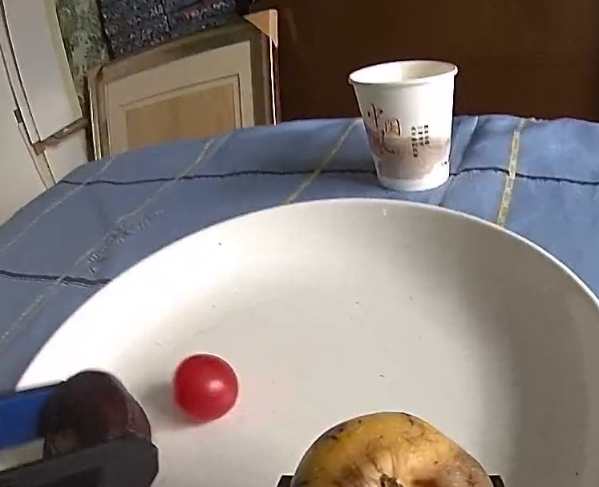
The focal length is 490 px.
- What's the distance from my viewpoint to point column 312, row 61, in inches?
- It's roughly 47.1 inches from the lens.
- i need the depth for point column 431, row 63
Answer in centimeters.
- Close to 34.3 centimeters.
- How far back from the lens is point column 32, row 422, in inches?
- Maybe 5.5 inches.
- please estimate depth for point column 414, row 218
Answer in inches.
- Somewhere near 9.6 inches.
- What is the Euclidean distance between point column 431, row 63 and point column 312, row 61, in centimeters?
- Best guess: 91.7 centimeters.
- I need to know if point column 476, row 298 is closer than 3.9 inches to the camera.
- no
